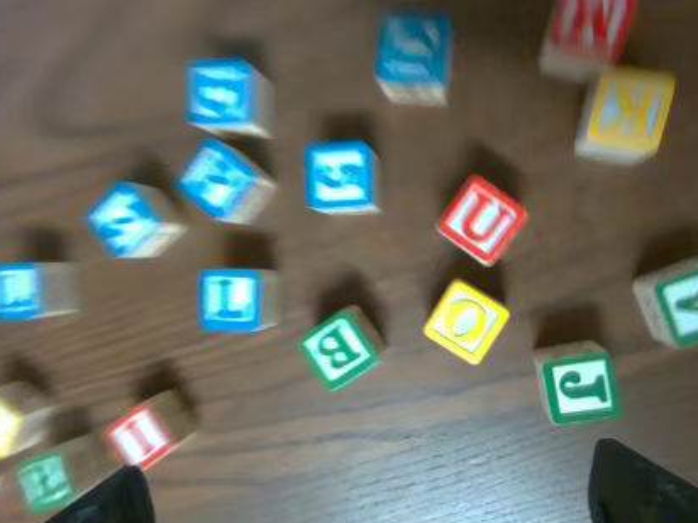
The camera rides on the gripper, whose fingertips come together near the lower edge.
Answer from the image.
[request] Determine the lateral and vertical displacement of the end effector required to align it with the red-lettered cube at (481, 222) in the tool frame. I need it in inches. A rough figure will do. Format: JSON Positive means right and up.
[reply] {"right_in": 2, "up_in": 0}
